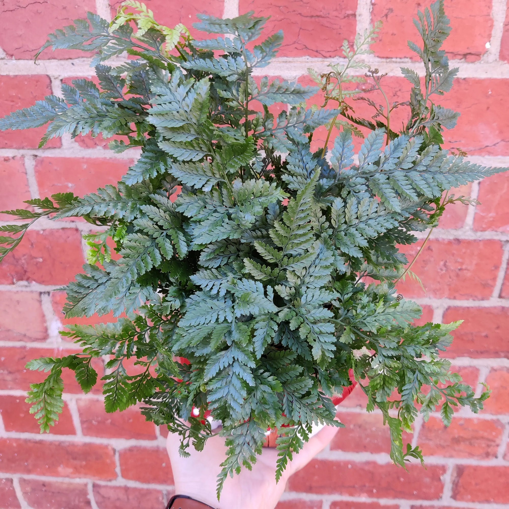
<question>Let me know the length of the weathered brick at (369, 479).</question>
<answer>~21.0 centimeters.</answer>
